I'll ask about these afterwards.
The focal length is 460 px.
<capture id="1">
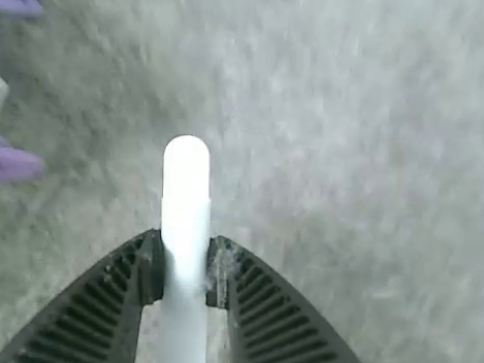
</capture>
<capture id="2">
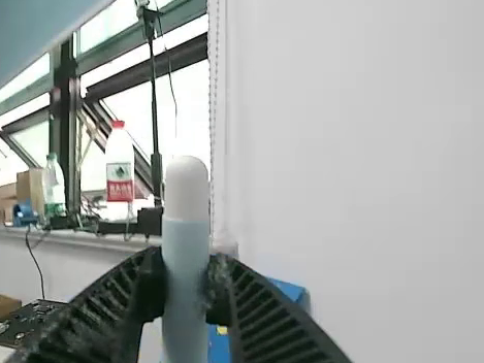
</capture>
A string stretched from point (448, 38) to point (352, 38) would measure 0.125 metres.
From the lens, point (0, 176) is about 2.648 metres away.
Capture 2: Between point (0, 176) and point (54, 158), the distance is 1.273 metres.
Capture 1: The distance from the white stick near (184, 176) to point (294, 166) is 0.150 metres.
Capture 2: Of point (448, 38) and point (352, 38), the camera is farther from point (352, 38).
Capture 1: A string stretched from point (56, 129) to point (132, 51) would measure 0.060 metres.
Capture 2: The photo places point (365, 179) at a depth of 0.582 metres.
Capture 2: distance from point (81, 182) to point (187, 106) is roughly 0.732 metres
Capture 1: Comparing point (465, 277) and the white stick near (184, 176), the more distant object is point (465, 277).
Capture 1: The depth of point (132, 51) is 0.253 metres.
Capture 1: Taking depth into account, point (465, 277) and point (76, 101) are 0.234 metres apart.
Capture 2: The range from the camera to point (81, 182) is 1.773 metres.
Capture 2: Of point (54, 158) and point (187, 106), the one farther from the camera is point (54, 158).
